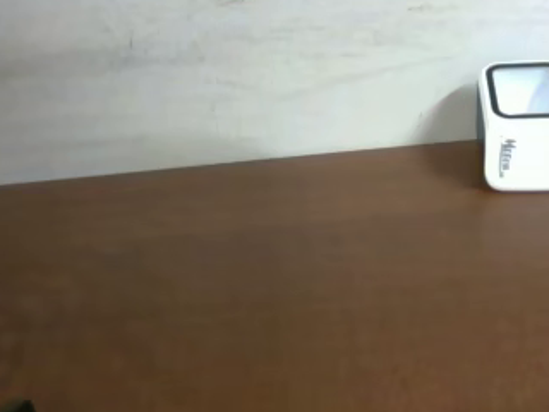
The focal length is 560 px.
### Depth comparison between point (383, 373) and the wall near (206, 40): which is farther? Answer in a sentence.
Given point (383, 373) and the wall near (206, 40), the farther one from the lens is the wall near (206, 40).

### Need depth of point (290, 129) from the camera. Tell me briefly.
From the lens, point (290, 129) is about 0.62 m away.

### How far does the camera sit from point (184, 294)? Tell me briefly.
The distance from the camera to point (184, 294) is 0.42 m.

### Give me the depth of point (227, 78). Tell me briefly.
The distance from the camera to point (227, 78) is 0.60 m.

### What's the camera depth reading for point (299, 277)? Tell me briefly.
Point (299, 277) appears at a camera distance of 0.42 m.

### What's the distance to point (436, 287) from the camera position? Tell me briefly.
The distance between the lens and point (436, 287) is 0.39 m.

